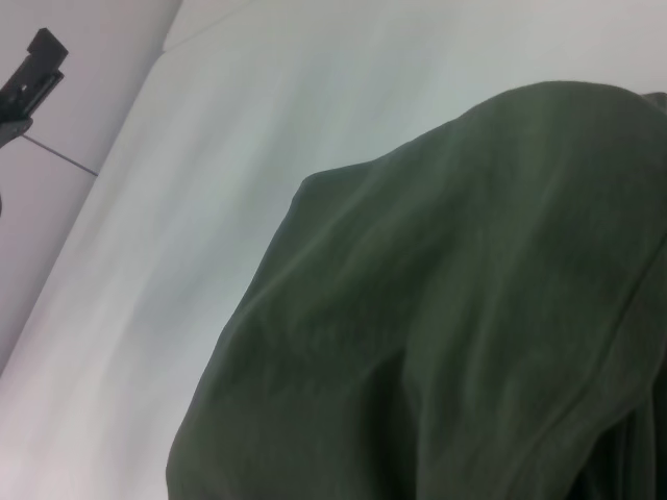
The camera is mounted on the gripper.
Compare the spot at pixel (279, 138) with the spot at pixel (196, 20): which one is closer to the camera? the spot at pixel (279, 138)
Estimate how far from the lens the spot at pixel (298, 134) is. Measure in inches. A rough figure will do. ~20 inches
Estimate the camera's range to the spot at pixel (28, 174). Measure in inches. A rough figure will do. ~34 inches
